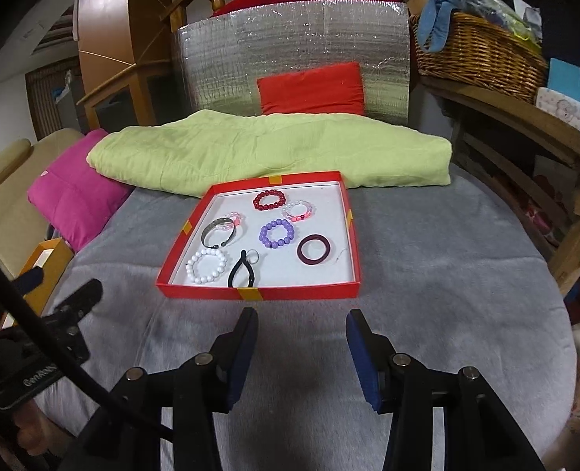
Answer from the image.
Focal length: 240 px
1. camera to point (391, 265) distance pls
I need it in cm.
~30.3 centimeters
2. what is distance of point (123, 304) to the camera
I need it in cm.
~30.0 centimeters
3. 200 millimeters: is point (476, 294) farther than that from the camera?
Yes
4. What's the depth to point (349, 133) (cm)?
~48.5 centimeters
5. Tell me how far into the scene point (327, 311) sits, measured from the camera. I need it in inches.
~10.2 inches
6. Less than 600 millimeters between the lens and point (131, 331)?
Yes
